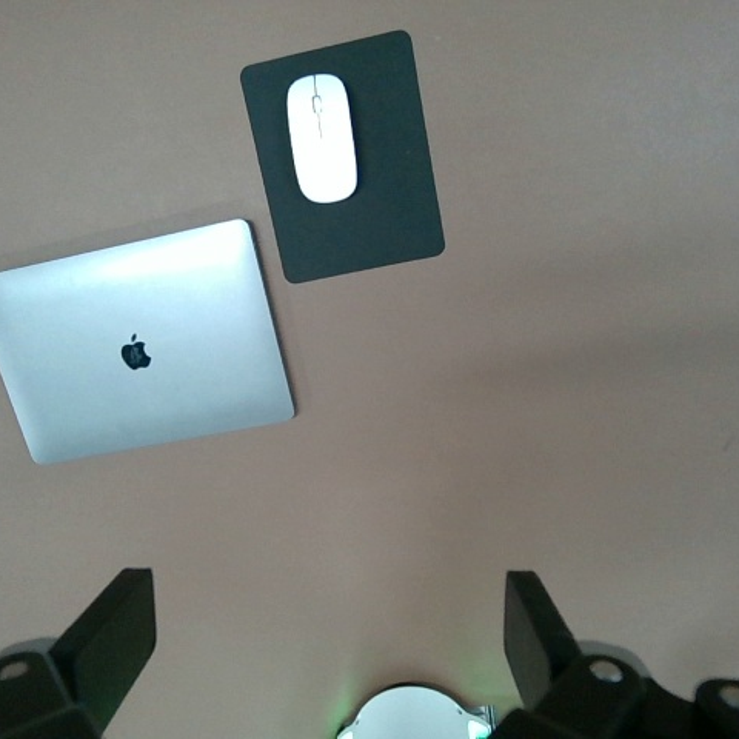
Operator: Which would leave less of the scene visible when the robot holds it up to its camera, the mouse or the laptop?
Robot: the laptop
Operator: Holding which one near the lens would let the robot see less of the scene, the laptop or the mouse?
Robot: the laptop
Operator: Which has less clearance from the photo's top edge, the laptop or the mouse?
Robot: the mouse
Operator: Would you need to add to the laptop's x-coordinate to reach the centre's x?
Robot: yes
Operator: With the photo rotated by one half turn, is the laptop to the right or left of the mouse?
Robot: right
